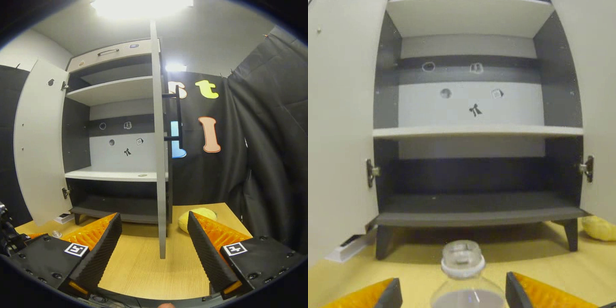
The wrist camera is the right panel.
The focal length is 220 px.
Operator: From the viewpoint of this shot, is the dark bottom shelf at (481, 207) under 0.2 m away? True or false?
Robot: False
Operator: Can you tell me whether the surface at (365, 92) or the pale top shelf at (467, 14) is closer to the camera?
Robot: The surface at (365, 92)
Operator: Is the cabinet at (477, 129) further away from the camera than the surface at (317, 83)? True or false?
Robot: True
